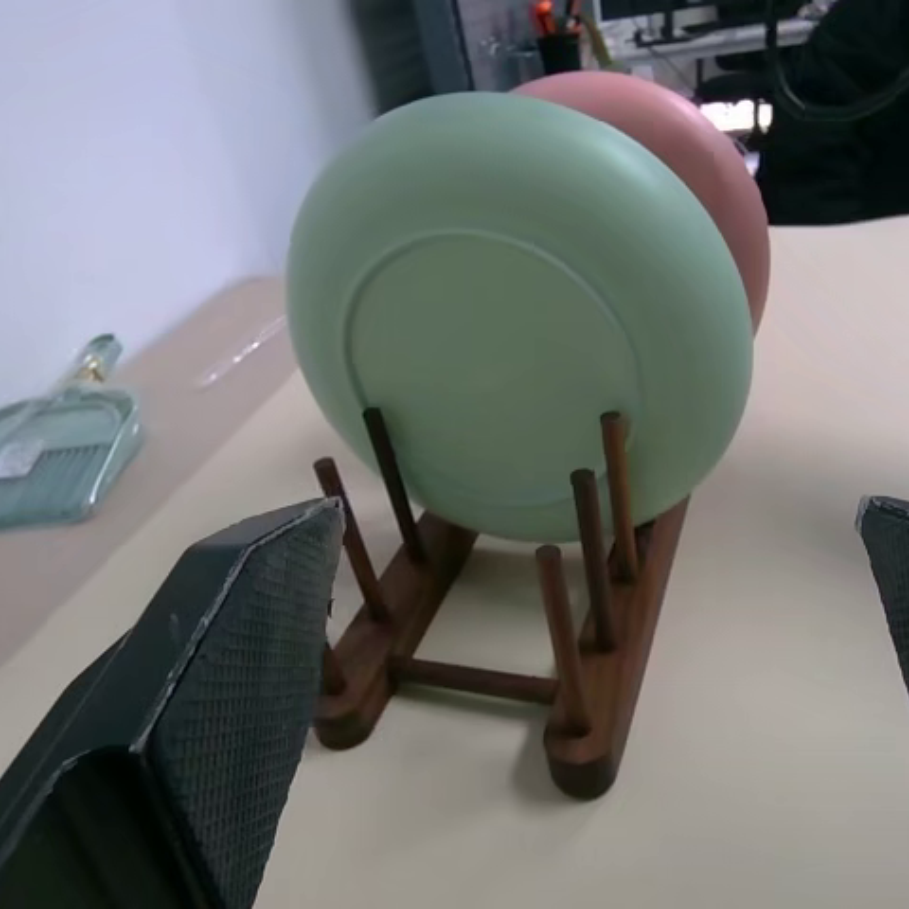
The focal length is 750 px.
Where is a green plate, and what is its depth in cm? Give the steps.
Location: (504, 273)
Edge pixels: (331, 165), (711, 469)
Span in pixels = sqrt((711 - 331)**2 + (469 - 165)**2) = 487 px
True span ~ 17.2 cm
Depth = focal length * true span / span in pixels = 750 * 17.2 / 487 = 26.5 cm
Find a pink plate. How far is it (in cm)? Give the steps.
Location: (648, 112)
Edge pixels: (578, 72), (770, 261)
Span in pixels = sqrt((770 - 578)**2 + (261 - 72)**2) = 269 px
True span ~ 12.1 cm
Depth = focal length * true span / span in pixels = 750 * 12.1 / 269 = 33.7 cm
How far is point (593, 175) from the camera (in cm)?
22.0
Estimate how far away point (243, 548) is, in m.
0.076
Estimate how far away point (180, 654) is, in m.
0.063
